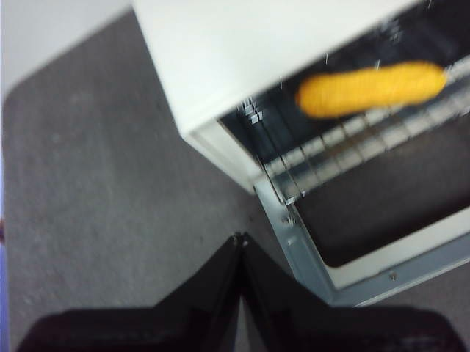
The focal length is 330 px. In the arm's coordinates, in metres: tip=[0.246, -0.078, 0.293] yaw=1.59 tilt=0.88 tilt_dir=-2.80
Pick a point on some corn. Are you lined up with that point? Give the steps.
Corn: pixel (371, 88)
Going straight down, the gripper lands at: (337, 312)
Offset right in the picture ≈ 0.068 m
Offset up in the picture ≈ 0.170 m
Picture right, in the arm's axes = (cos(yaw), sin(yaw)) = (cos(1.59), sin(1.59)) = (-0.019, 1.000)
Picture up, in the arm's axes = (-sin(yaw), cos(yaw)) = (-1.000, -0.019)
Move = offset right × picture right + offset up × picture up = 0.068 × (-0.019, 1.000) + 0.170 × (-1.000, -0.019) = (-0.171, 0.065) m
Target = tip + move = (0.246, -0.078) + (-0.171, 0.065) = (0.075, -0.013) m
Length of the move = √((-0.171)² + 0.065²) = 0.183 m
Lined up (within 0.02 m)? 0.183 ≥ 0.02, so no
